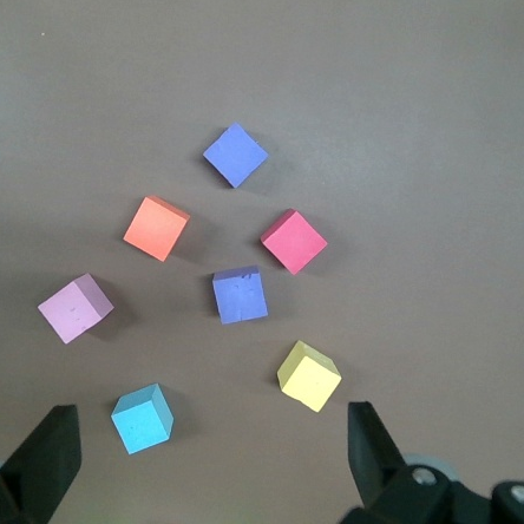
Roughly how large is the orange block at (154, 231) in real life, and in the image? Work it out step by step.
Real size: about 6.8 cm
Edges: (143, 251), (169, 204)
Size in pixels = sqrt((169 - 143)^2 + (251 - 204)^2) = 54 px
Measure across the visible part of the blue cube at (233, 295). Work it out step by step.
Real size: about 5.9 cm
Edges: (216, 299), (262, 290)
Size in pixels = sqrt((262 - 216)^2 + (299 - 290)^2) = 47 px
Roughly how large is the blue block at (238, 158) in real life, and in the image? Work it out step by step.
Real size: about 5.8 cm
Edges: (219, 138), (252, 172)
Size in pixels = sqrt((252 - 219)^2 + (172 - 138)^2) = 47 px
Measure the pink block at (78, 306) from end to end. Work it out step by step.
Real size: about 7.6 cm
Edges: (52, 325), (101, 290)
Size in pixels = sqrt((101 - 52)^2 + (325 - 290)^2) = 60 px
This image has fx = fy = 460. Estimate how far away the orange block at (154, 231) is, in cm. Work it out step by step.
Depth = focal length * real size / size in pixels = 460 * 6.8 / 54 = 57.9 cm
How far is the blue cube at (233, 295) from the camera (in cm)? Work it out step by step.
Depth = focal length * real size / size in pixels = 460 * 5.9 / 47 = 57.7 cm
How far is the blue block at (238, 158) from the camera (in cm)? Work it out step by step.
Depth = focal length * real size / size in pixels = 460 * 5.8 / 47 = 56.8 cm
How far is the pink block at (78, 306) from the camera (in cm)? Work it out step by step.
Depth = focal length * real size / size in pixels = 460 * 7.6 / 60 = 58.3 cm
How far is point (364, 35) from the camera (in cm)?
60.6
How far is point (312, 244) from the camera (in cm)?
58.4
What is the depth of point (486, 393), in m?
0.674
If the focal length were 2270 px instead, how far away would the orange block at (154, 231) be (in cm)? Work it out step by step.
Depth = focal length * real size / size in pixels = 2270 * 6.8 / 54 = 285.9 cm
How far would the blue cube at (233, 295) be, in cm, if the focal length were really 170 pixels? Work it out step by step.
Depth = focal length * real size / size in pixels = 170 * 5.9 / 47 = 21.3 cm
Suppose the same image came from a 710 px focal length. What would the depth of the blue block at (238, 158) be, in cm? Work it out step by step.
Depth = focal length * real size / size in pixels = 710 * 5.8 / 47 = 87.6 cm
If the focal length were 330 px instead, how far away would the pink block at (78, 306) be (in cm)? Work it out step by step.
Depth = focal length * real size / size in pixels = 330 * 7.6 / 60 = 41.8 cm
